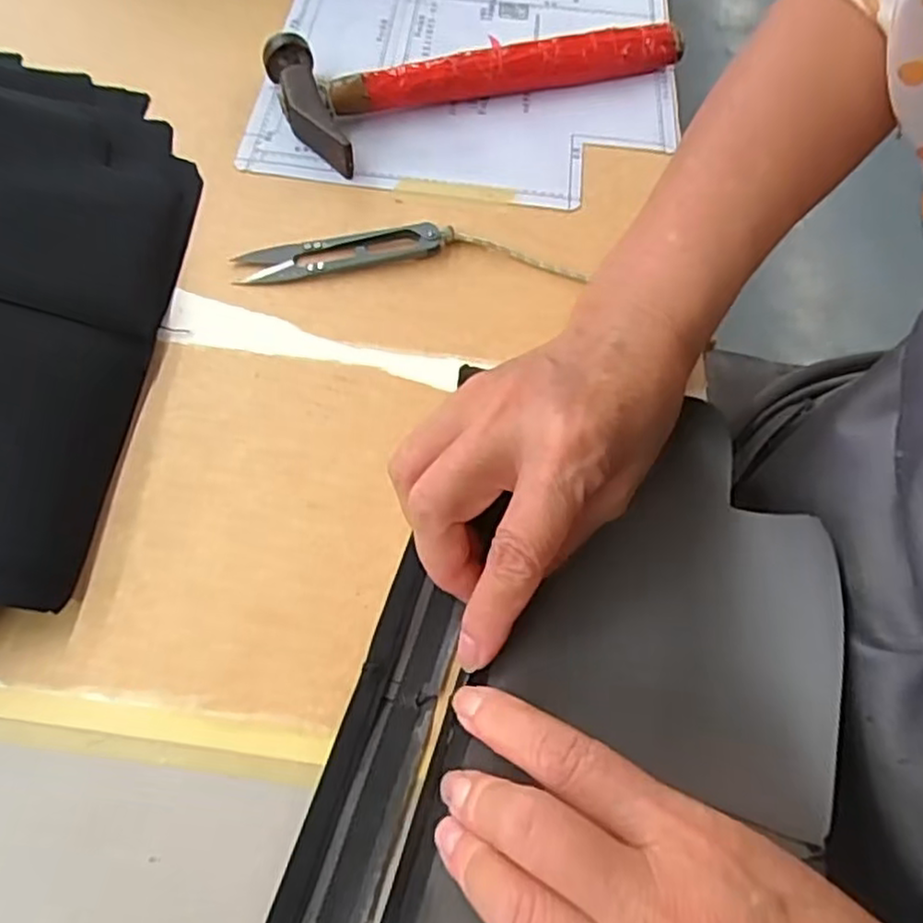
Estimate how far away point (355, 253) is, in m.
0.348
